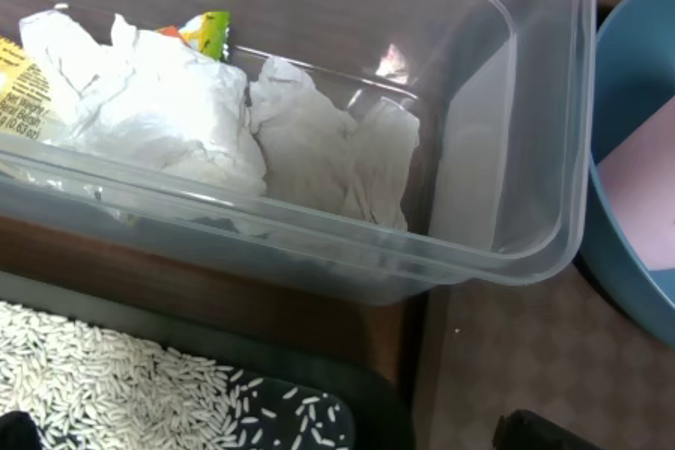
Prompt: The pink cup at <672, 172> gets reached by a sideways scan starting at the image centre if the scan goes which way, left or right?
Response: right

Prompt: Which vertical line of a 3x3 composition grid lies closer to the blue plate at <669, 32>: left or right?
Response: right

